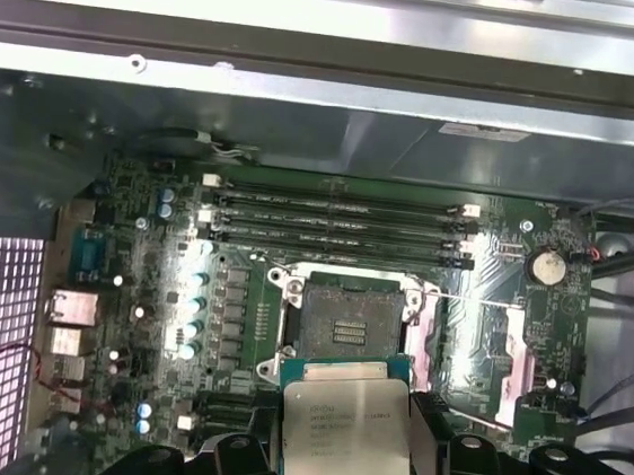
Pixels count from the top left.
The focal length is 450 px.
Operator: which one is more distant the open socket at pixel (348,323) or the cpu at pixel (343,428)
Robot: open socket
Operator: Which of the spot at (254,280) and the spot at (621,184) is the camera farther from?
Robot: spot at (254,280)
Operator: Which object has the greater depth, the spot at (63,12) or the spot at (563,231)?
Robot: spot at (563,231)
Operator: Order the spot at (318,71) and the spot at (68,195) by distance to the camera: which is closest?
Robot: spot at (318,71)
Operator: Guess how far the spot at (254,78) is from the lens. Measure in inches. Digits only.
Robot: 4.6
